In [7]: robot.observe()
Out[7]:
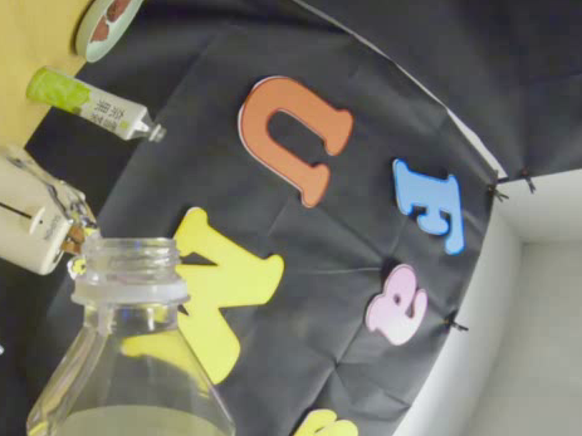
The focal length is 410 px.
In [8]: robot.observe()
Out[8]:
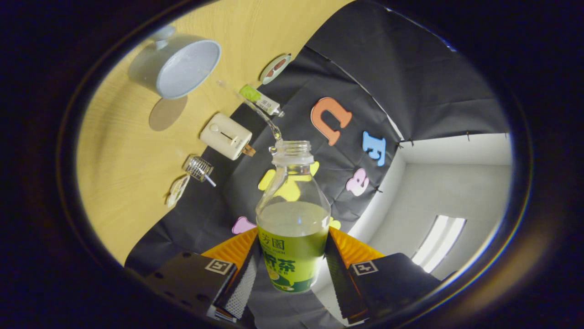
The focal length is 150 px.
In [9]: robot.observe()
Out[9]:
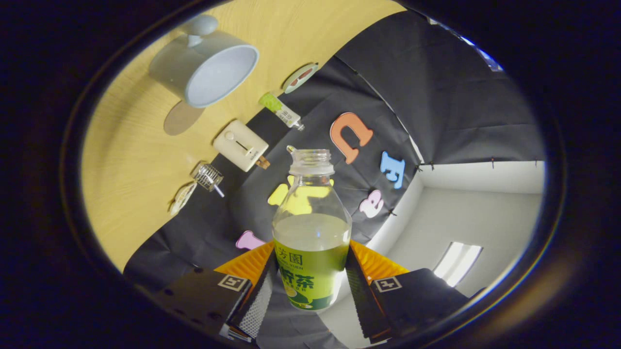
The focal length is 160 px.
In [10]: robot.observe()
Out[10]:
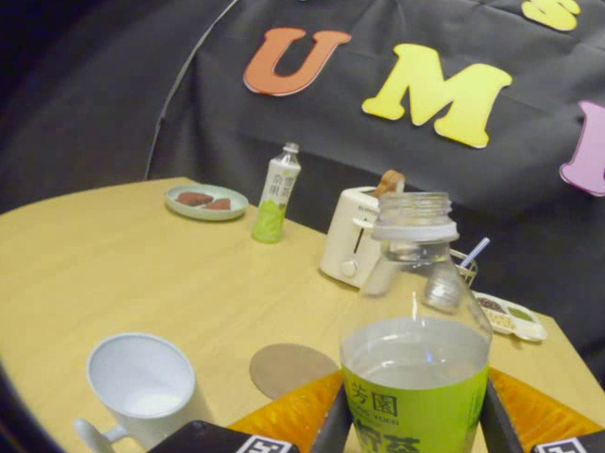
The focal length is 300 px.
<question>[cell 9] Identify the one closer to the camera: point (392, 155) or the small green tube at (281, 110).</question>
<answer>The small green tube at (281, 110).</answer>
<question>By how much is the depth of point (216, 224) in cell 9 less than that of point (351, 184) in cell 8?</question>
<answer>29.3 cm.</answer>
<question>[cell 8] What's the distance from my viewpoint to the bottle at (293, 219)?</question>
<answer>9.3 cm.</answer>
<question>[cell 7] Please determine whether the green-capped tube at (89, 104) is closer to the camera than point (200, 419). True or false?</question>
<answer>False.</answer>
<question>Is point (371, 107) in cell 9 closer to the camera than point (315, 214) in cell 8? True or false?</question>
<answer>False.</answer>
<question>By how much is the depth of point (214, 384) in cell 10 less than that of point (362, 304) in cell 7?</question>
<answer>75.9 cm.</answer>
